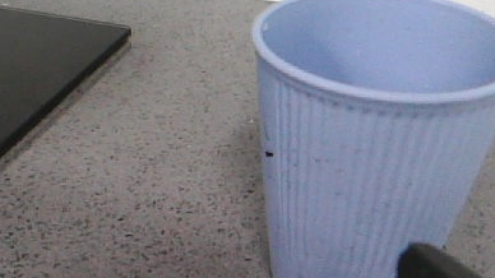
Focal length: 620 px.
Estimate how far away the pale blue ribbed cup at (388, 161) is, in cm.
19.3
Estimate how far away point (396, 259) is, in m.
0.21
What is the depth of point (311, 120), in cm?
18.6
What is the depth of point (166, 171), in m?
0.32
